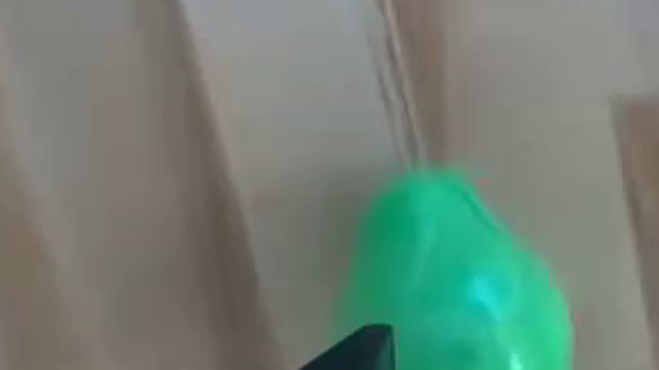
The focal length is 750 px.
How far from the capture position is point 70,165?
18.3 cm

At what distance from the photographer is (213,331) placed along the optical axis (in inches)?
7.30

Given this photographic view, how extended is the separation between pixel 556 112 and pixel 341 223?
56 mm

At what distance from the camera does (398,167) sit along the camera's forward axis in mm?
174

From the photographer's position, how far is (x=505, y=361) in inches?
5.68

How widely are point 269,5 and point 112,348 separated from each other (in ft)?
0.290

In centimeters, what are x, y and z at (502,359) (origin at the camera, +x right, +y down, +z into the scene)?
(3.4, 3.5, 14.4)

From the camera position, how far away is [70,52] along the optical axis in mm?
179

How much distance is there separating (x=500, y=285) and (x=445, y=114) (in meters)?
0.043

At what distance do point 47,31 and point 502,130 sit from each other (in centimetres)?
10.2

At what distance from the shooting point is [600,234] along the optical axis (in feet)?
0.560

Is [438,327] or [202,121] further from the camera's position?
[202,121]

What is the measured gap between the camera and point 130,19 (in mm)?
177

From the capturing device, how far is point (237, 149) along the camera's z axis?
7.02 inches

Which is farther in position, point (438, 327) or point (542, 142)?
point (542, 142)

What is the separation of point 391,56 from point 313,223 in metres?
0.042

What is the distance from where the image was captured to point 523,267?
162mm

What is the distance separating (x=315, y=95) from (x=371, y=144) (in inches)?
0.65

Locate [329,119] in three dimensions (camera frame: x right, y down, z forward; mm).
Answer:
(1, -15, 175)

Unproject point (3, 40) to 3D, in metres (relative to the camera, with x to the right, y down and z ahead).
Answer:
(-0.069, -0.031, 0.181)
